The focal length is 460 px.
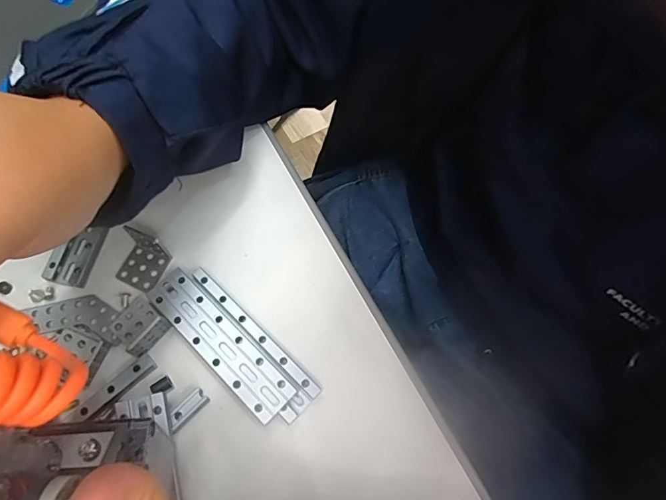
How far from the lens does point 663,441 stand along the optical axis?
0.803ft

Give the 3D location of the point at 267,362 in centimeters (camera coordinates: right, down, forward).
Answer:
(-3.4, 5.8, 23.3)

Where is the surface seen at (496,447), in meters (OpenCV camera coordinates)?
(0.126, 0.155, 0.370)

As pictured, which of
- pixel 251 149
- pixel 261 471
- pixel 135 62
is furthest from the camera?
pixel 251 149

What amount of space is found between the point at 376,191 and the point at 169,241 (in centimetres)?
24.9

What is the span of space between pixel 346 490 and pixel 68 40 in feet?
0.80

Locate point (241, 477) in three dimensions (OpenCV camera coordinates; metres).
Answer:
(-0.045, 0.112, 0.221)

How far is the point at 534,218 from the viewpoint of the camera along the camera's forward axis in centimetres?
27.0

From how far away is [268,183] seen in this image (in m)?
0.29

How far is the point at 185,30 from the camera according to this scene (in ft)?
0.71

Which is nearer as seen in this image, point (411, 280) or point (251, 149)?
point (251, 149)

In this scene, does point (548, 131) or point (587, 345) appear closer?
point (548, 131)

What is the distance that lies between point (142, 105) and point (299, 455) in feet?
0.59

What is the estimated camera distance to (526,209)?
27.3cm

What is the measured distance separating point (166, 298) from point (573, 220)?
0.22 m

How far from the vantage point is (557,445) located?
1.184 feet

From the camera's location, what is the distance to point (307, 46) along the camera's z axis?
28.5 cm

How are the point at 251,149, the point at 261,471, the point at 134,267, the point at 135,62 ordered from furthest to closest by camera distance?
the point at 251,149
the point at 134,267
the point at 261,471
the point at 135,62

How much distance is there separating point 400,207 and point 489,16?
0.22 m

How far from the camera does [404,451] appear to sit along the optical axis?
0.23 metres

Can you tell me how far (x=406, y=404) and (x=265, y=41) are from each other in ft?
0.71

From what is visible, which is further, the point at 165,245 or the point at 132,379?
the point at 165,245

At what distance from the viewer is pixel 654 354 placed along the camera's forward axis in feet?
0.75
